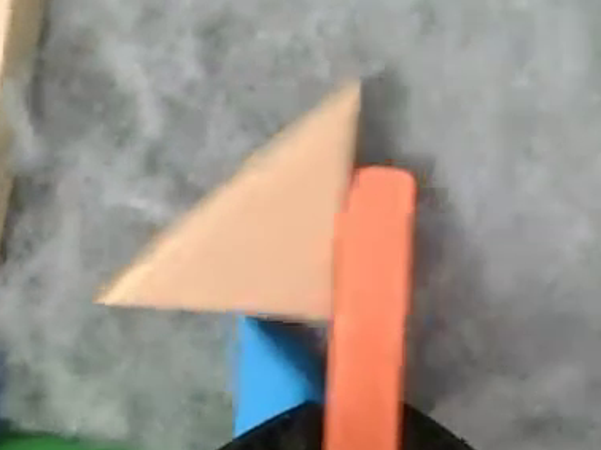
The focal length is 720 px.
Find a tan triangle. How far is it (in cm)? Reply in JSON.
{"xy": [248, 236], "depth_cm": 10.0}
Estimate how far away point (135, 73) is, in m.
0.10
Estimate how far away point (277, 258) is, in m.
0.10
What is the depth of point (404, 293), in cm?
10.3
